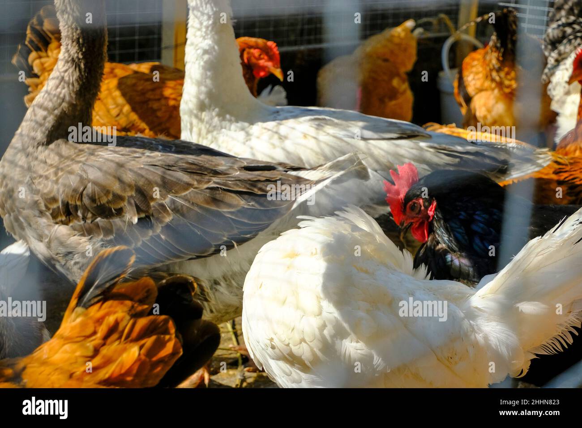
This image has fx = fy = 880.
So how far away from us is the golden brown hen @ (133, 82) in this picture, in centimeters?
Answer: I'd say 138.1 cm.
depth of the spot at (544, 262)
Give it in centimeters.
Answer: About 96.6 cm.
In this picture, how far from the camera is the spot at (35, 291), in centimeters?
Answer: Somewhere near 109.4 cm.
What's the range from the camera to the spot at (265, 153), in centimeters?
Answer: It's 119.5 cm away.
